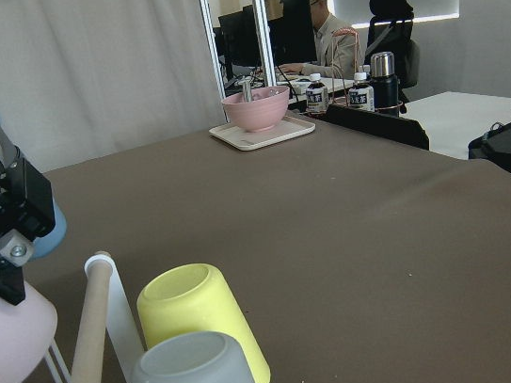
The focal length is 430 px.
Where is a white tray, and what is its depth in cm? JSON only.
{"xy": [290, 128], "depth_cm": 119.0}
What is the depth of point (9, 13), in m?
1.67
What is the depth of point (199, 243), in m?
0.68
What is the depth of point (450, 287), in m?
0.46
